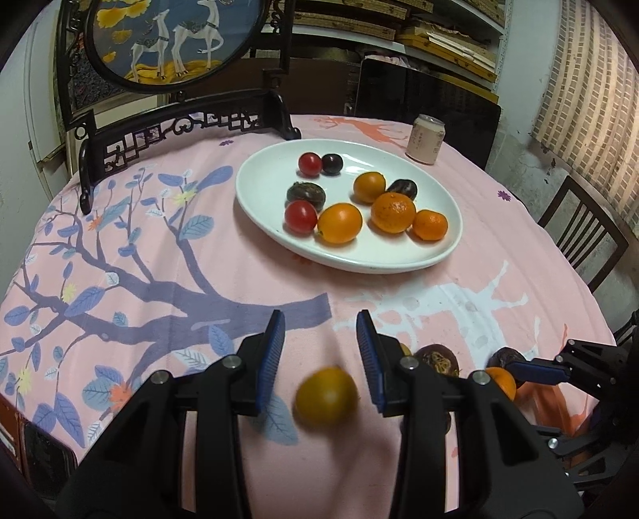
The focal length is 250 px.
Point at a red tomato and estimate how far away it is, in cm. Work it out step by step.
Location: (300, 216)
Endpoints: (300, 200), (300, 234)
Size in pixels = 234 − 200 = 34 px
Actual size ≈ 3.0 cm
Depth = focal length × actual size / size in pixels = 250 × 3.0 / 34 = 22.1 cm
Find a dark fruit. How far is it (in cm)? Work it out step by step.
Location: (309, 191)
Endpoints: (289, 188), (325, 201)
Size in pixels = √((325 − 289)² + (201 − 188)²) = 38 px
Actual size ≈ 3.8 cm
Depth = focal length × actual size / size in pixels = 250 × 3.8 / 38 = 25.0 cm
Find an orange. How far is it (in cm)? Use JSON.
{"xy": [393, 211], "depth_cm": 22.3}
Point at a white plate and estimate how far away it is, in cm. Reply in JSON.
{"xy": [264, 179], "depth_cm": 27.7}
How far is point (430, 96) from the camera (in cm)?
95.0
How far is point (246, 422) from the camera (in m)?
0.117
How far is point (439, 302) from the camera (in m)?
0.200
